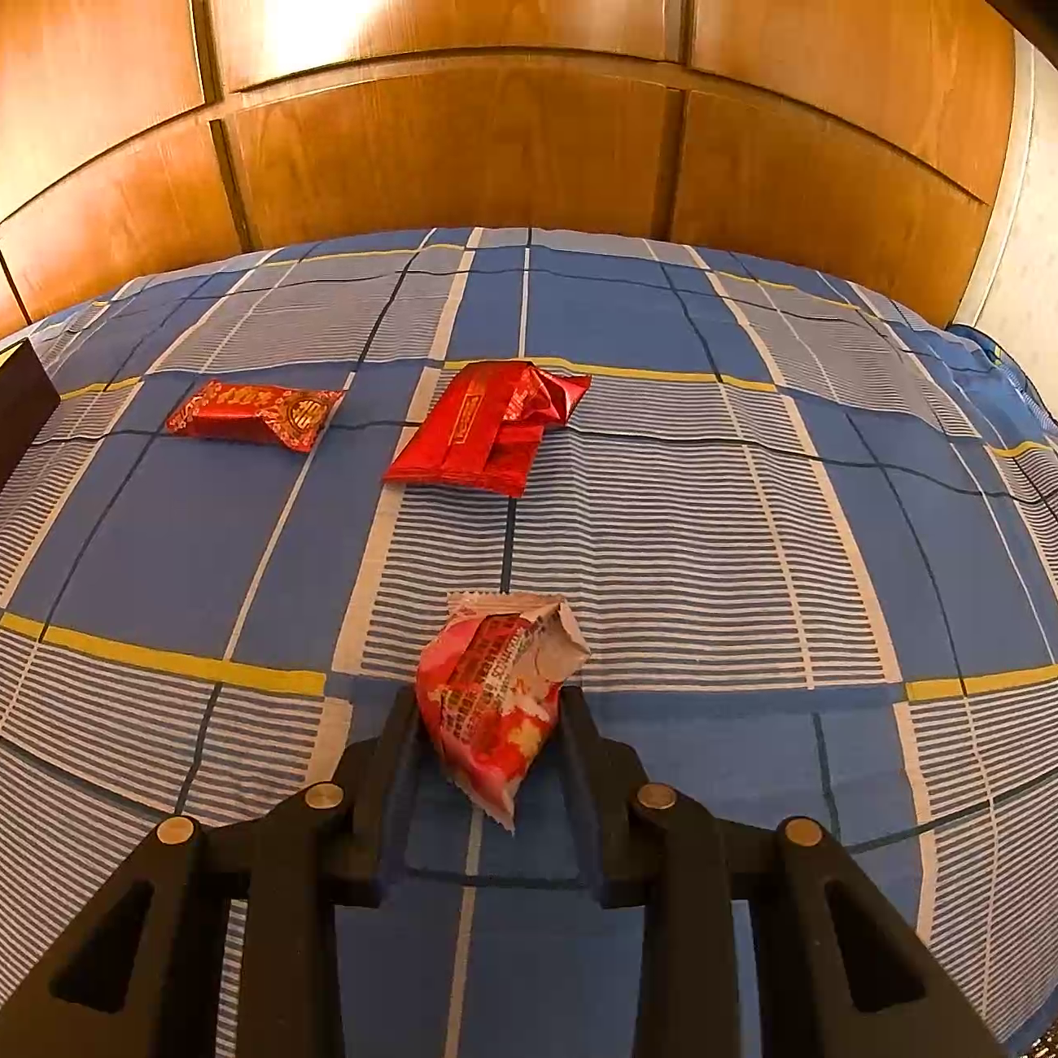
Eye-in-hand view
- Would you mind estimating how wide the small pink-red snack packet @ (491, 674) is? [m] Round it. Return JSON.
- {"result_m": 0.03}
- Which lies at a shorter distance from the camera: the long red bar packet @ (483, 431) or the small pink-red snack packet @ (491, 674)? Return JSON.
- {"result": "small pink-red snack packet"}
